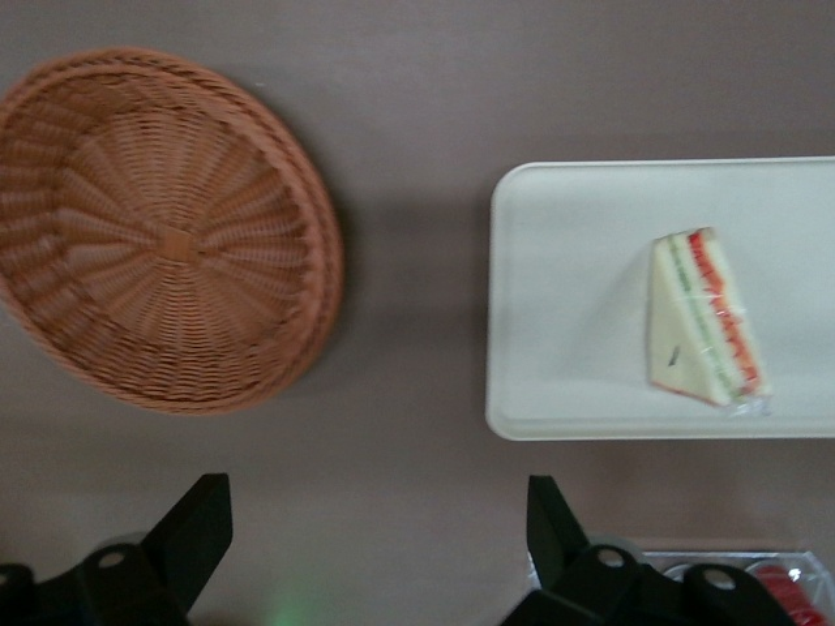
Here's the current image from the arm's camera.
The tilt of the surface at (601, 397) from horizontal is 0 degrees.
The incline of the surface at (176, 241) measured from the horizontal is 3 degrees.
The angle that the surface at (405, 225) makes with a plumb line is 90 degrees.
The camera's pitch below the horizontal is 68 degrees.
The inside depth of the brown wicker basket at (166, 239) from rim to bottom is 5 centimetres.
